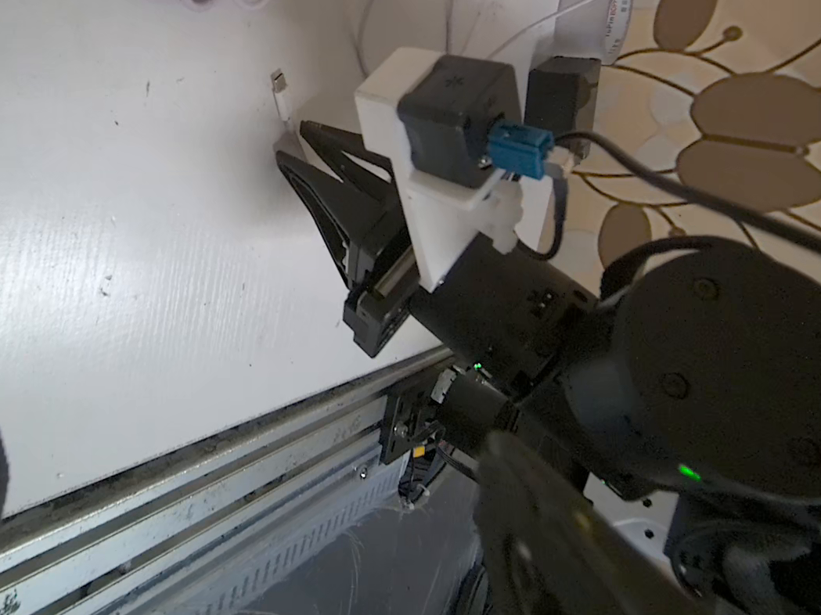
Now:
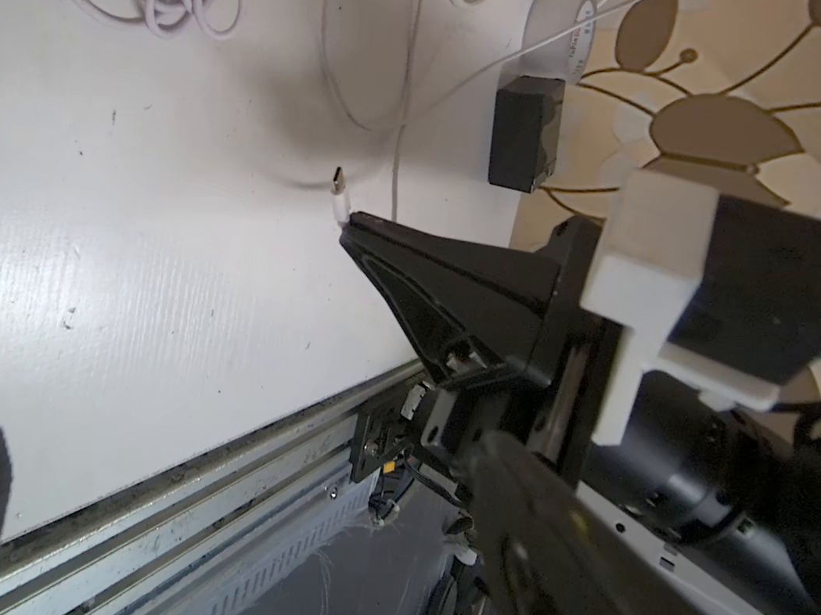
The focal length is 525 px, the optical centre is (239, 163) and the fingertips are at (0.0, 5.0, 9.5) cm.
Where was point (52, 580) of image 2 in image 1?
[90, 540]
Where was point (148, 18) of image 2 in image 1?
out of view
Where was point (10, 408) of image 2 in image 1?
[50, 370]
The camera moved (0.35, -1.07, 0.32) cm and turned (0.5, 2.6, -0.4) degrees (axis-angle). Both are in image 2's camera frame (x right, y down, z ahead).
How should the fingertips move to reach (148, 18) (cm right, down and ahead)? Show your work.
Match in image 1: out of view, so can't triangulate
Depth ≈ 22.2 cm
Right of the camera ≈ -3.9 cm
Down from the camera ≈ -5.8 cm
Offset = (right, down, depth) - fingertips = (-3.9, -5.8, 22.2) - (0.0, 5.0, 9.5) = (-3.9, -10.8, 12.7) cm
If I closed now, would that point be between the fingertips? no
